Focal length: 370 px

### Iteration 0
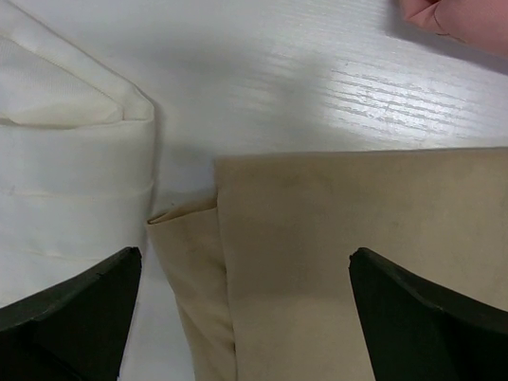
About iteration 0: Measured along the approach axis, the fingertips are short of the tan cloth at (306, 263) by 3.0 centimetres.
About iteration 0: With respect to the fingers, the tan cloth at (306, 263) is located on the right.

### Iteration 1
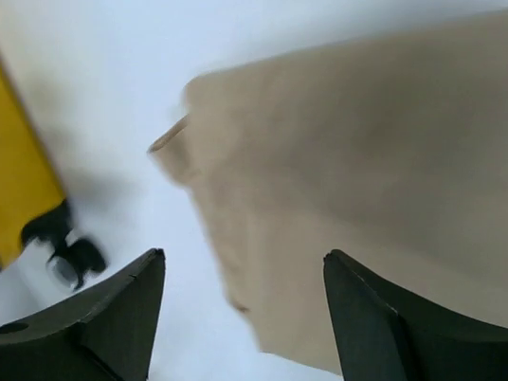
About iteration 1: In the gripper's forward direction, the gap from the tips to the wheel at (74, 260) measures 16.0 centimetres.
